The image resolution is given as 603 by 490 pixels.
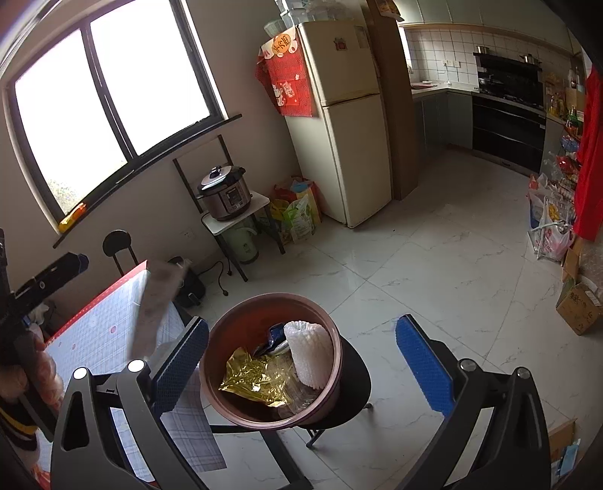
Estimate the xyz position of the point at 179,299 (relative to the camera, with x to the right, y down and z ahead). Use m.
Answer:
(-0.800, 0.321, 1.376)

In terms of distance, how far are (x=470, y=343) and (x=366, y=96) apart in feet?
4.742

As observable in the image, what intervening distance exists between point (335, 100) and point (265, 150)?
699mm

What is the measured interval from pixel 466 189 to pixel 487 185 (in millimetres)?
282

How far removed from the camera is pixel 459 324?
88.9 cm

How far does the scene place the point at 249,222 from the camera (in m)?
1.554

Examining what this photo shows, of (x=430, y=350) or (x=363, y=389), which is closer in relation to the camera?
(x=430, y=350)

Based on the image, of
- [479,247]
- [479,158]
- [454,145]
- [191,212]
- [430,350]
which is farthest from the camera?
[454,145]

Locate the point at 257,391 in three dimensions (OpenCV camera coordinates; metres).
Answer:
(-0.078, 0.257, 0.364)

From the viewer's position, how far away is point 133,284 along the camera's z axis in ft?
1.827

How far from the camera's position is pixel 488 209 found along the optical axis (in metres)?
1.360

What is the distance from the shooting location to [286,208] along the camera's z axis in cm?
152.9

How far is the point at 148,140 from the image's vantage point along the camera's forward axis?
1.180 m

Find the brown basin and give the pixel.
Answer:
(320, 411)

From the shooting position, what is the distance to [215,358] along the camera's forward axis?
1.284 ft

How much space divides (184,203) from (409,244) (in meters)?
1.499

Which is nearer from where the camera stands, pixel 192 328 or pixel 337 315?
pixel 192 328

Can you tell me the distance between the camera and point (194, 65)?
42.84 inches
